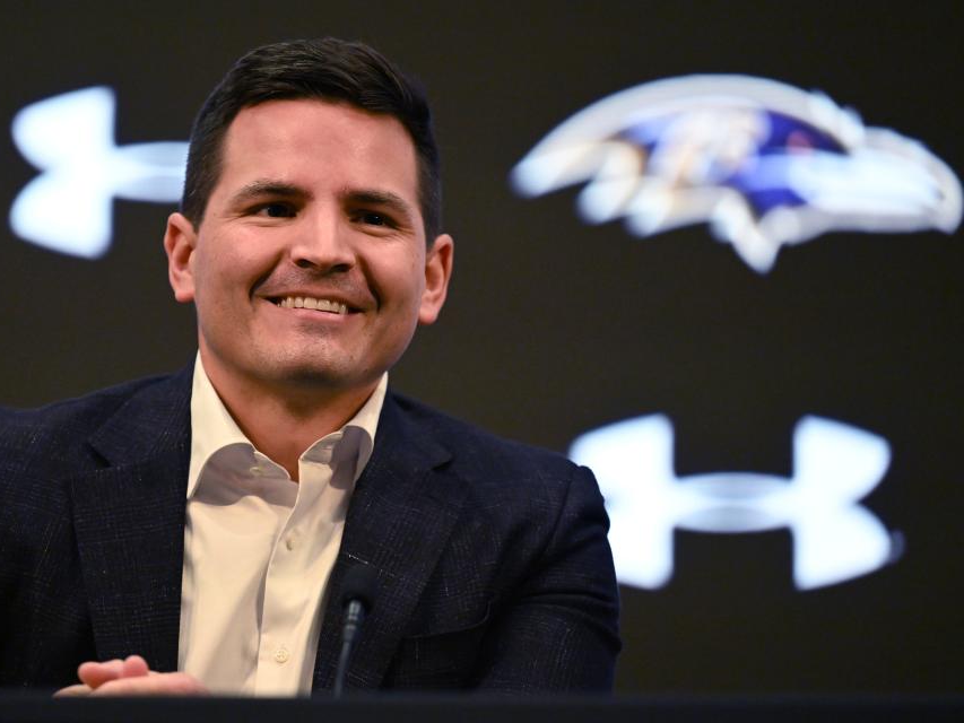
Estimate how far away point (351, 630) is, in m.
4.924
